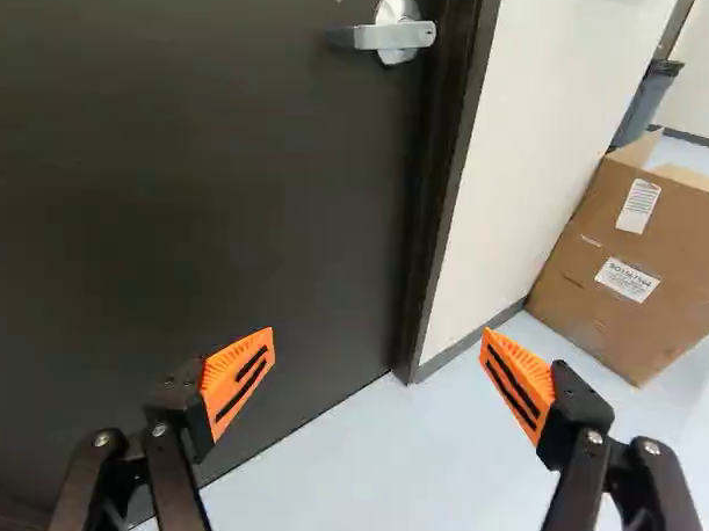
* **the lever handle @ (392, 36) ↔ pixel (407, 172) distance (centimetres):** 23
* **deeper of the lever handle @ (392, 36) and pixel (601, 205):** pixel (601, 205)
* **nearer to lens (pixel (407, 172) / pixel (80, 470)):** pixel (80, 470)
